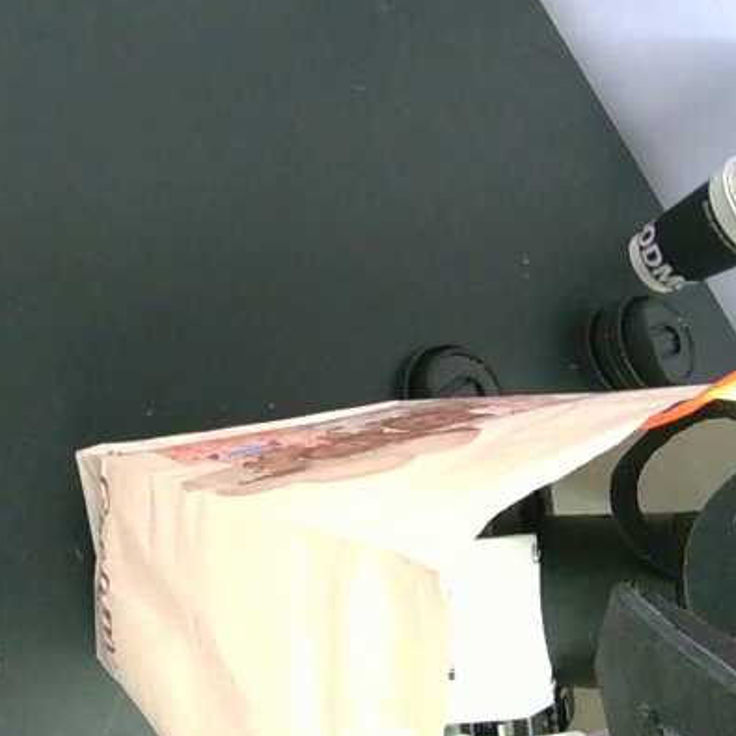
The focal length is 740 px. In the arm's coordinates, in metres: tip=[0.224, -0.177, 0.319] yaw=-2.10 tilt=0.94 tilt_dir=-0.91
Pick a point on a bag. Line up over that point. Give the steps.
Bag: pixel (284, 561)
Where the gripper would land: (15, 665)
Offset right in the image ≈ 0.039 m
Offset up in the image ≈ 0.023 m
Image right, in the arm's axes = (cos(yaw), sin(yaw)) = (cos(-2.10), sin(-2.10)) = (-0.505, -0.863)
Image up, in the arm's axes = (-sin(yaw), cos(yaw)) = (0.863, -0.505)
Move = offset right × image right + offset up × image up = 0.039 × (-0.505, -0.863) + 0.023 × (0.863, -0.505) = (0.000, -0.045) m
Target = tip + move = (0.224, -0.177) + (0.000, -0.045) = (0.224, -0.222) m
Distance to move = √(0.000² + (-0.045)²) = 0.045 m
Already lined up (within 0.02 m)? 0.045 ≥ 0.02, so no
